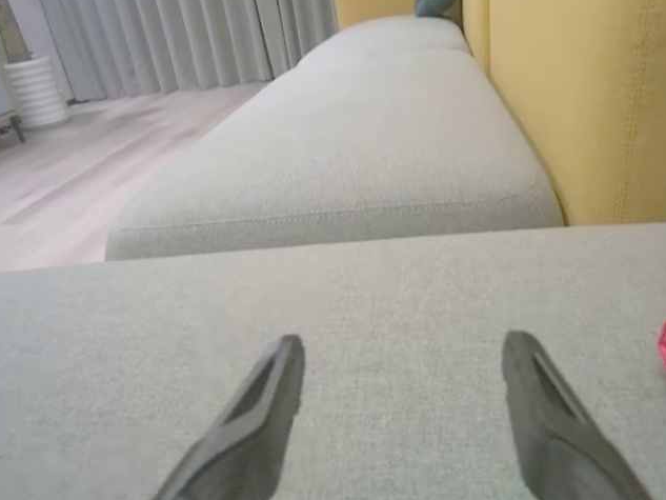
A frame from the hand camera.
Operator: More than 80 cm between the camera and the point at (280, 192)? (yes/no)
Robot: no
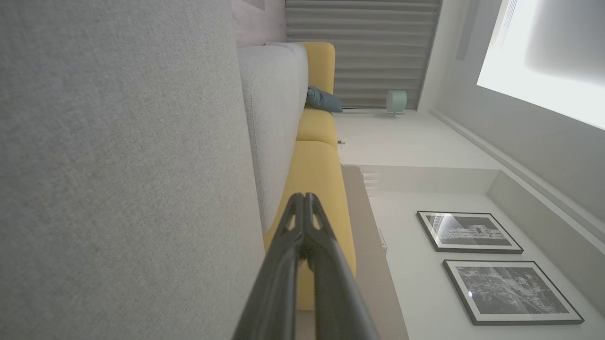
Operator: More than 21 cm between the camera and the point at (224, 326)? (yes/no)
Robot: yes
